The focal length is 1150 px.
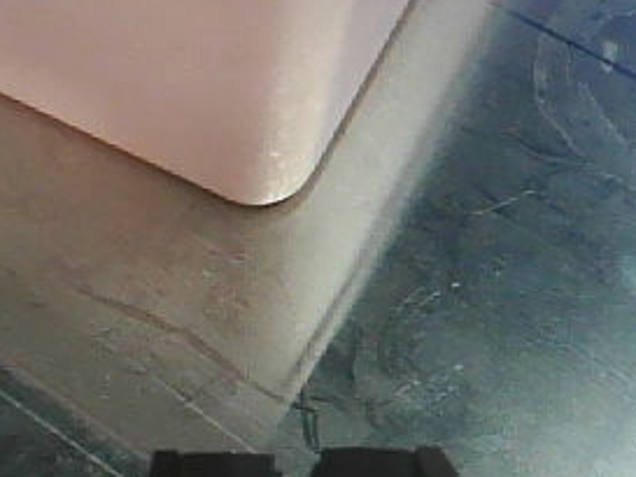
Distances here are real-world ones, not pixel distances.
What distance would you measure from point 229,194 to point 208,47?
0.053m

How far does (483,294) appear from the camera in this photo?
22.4cm

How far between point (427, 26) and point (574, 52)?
0.033 metres

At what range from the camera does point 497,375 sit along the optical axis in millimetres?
216

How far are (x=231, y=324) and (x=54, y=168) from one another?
4.9cm

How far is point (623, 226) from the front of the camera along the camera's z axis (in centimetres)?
23.4

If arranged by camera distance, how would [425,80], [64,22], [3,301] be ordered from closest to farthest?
[64,22]
[3,301]
[425,80]

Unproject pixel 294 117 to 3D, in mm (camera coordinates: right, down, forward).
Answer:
(-4, -21, 196)

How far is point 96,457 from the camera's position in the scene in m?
0.200

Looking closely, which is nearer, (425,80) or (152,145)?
(152,145)

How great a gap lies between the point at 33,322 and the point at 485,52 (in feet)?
0.374

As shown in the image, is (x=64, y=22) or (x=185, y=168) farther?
(x=185, y=168)

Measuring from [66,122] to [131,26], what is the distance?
5.8 centimetres

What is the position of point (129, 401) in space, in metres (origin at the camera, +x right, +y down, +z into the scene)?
(-0.034, 0.029, 0.206)

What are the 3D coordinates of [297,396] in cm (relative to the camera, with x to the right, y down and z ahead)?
(-0.4, 2.9, 21.0)

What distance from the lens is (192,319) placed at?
215 millimetres

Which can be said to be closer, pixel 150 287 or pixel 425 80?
pixel 150 287

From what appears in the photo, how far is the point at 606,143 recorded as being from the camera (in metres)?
0.244

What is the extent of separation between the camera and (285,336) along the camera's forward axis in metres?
0.216

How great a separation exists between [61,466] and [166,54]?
0.073 metres

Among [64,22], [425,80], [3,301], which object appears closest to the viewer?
[64,22]

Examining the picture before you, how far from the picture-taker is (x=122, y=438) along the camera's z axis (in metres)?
0.202

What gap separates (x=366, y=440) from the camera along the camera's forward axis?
0.680 feet
